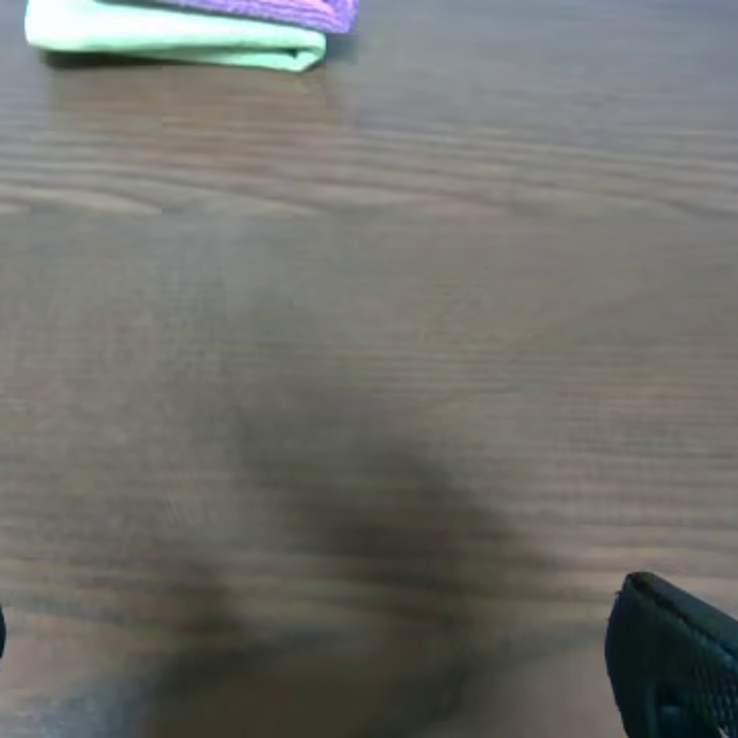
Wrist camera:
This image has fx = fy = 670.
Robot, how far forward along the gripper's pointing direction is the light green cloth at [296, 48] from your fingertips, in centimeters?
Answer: That'd be 32.4 cm.
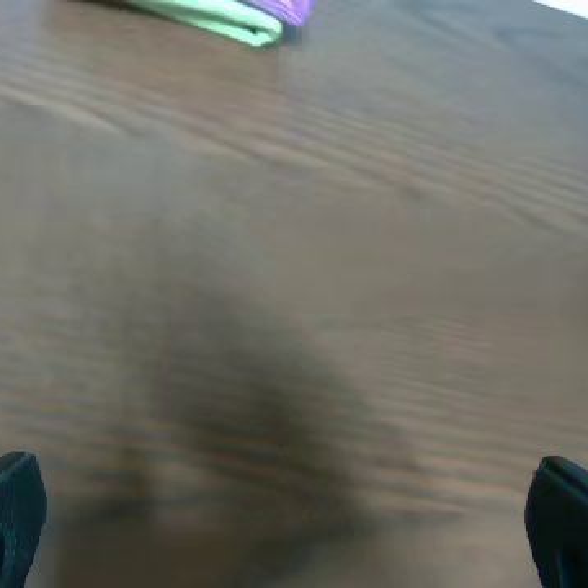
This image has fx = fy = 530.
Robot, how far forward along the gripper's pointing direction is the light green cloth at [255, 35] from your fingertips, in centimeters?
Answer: That'd be 32.8 cm.
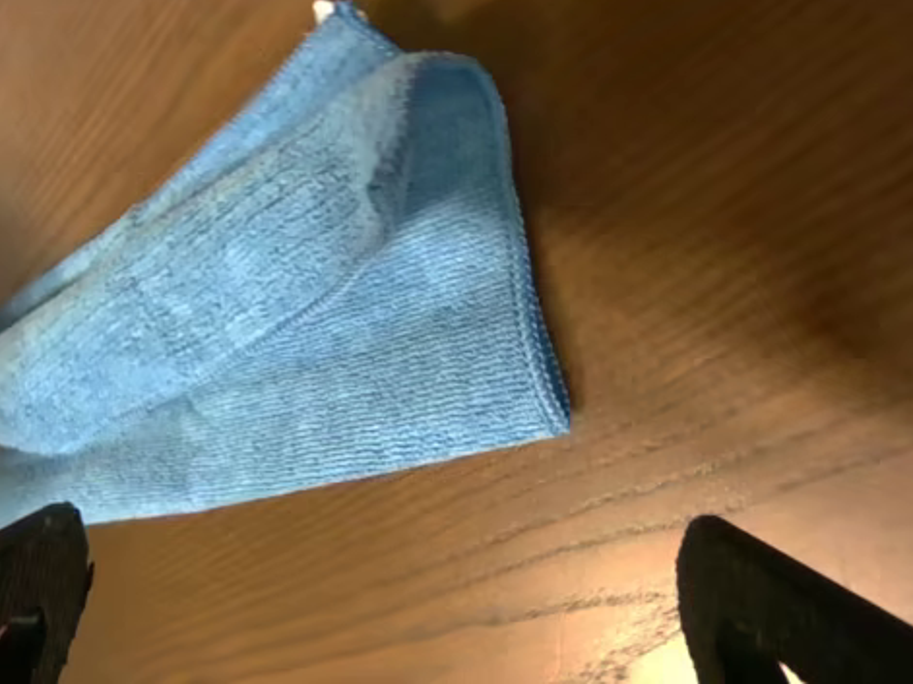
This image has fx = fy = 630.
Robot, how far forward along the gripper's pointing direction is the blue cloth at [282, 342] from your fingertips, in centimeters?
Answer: That'd be 11.5 cm.
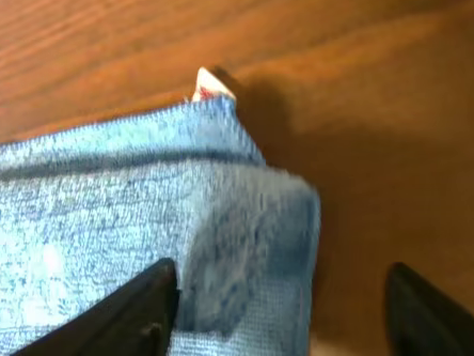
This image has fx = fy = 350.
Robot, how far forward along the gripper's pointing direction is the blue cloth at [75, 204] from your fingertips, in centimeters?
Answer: That'd be 3.6 cm.
